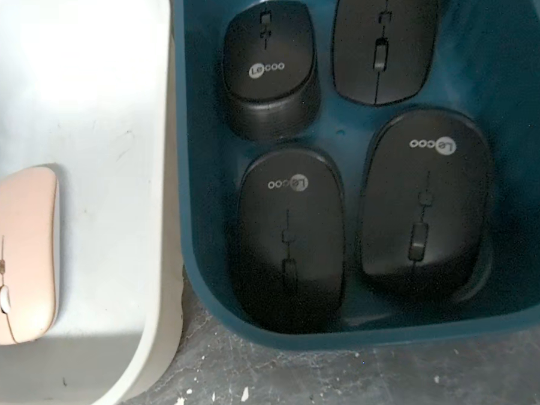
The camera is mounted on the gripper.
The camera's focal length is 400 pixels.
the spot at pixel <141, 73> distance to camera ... 11.1 inches.
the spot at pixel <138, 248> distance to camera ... 9.5 inches.
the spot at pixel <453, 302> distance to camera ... 8.0 inches.
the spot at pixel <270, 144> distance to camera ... 9.9 inches.
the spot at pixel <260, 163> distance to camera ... 8.7 inches.
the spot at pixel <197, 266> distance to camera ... 6.5 inches.
